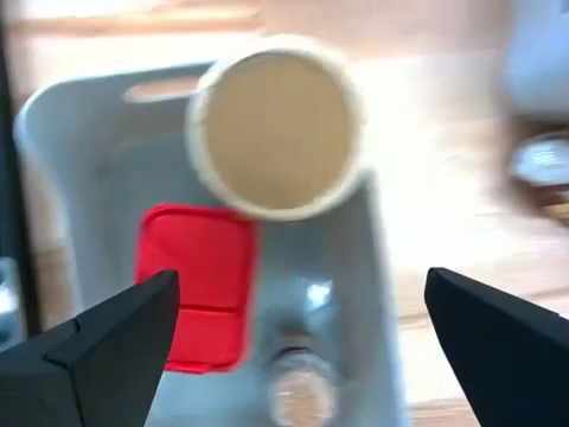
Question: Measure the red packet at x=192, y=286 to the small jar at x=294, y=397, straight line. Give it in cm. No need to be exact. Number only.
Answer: 8

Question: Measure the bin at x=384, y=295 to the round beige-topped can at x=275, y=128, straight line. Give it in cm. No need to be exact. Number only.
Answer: 9

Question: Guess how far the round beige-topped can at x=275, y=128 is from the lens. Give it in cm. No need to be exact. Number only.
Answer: 12

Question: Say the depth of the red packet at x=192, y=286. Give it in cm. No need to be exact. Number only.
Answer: 15

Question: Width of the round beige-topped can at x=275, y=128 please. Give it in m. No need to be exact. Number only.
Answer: 0.06

